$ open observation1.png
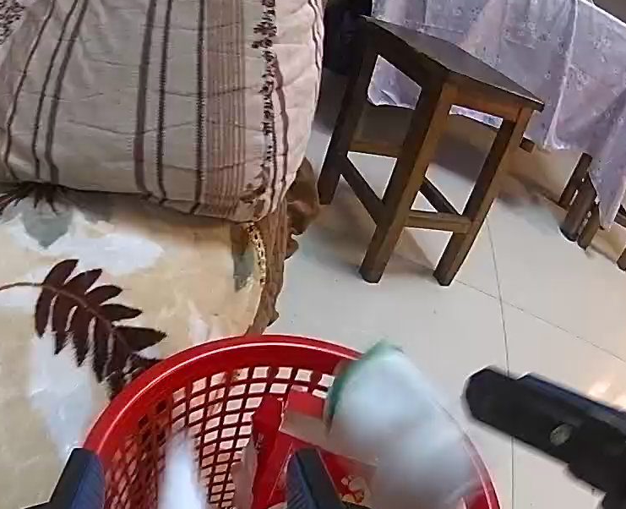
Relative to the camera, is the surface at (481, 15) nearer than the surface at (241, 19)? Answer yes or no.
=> no
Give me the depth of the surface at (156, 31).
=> 33.4 centimeters.
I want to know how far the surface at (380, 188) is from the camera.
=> Around 123.4 centimeters.
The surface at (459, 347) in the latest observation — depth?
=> 104.2 centimeters from the camera.
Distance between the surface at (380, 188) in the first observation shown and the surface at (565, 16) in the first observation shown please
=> Roughly 85.8 centimeters in a straight line.
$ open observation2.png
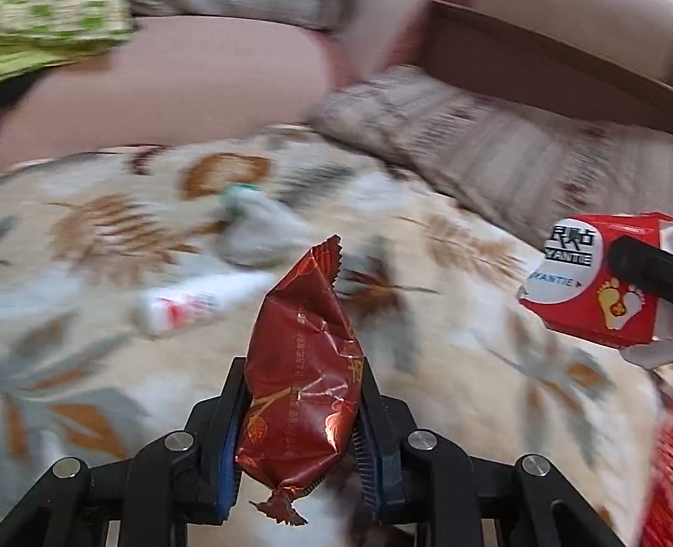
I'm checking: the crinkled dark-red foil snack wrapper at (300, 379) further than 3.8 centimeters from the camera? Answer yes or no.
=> yes
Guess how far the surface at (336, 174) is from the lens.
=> Approximately 50.3 centimeters.
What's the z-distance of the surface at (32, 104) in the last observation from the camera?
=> Its depth is about 34.9 centimeters.
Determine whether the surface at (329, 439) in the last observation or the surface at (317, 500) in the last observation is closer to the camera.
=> Should be the surface at (329, 439) in the last observation.
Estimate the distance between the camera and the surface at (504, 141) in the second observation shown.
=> Somewhere near 57.5 centimeters.
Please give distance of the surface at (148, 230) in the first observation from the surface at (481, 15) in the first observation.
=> I get 143.2 centimeters.
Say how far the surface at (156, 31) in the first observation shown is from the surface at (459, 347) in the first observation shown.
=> It's about 88.9 centimeters.
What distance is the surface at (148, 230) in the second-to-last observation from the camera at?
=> Looks like 35.2 centimeters.
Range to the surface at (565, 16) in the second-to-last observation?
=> I'd estimate 133.0 centimeters.
